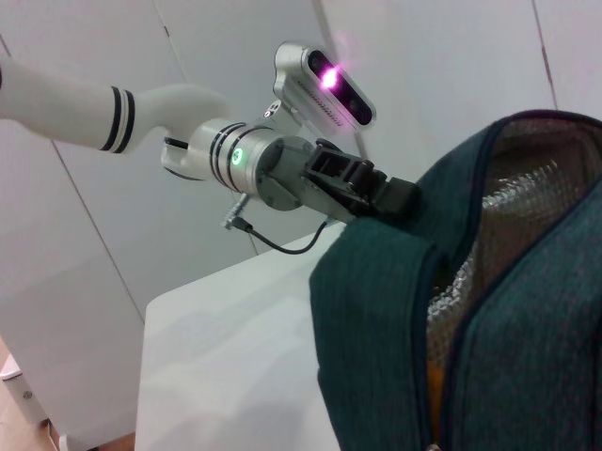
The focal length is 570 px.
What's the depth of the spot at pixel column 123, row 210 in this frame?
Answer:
1.54 m
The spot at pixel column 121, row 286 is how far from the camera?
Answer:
1.62 m
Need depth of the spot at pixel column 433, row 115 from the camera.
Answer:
1.05 m
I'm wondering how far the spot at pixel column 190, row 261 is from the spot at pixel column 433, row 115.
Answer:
0.85 m
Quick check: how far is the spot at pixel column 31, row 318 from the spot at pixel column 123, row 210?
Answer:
0.42 m
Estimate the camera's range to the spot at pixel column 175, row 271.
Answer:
1.62 m
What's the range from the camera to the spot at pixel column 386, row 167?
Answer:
1.41 m
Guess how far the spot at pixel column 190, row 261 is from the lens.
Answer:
1.61 m
